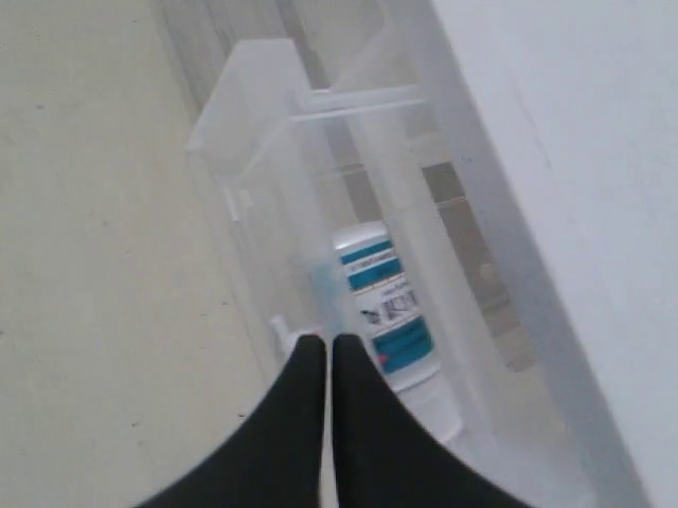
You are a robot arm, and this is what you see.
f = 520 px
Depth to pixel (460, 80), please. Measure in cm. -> ~15 cm
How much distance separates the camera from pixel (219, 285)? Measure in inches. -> ~14 in
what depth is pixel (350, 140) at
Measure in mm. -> ~232 mm
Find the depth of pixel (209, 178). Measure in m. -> ~0.36 m
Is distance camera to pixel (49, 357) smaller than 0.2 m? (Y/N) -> N
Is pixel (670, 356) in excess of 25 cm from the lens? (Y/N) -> N
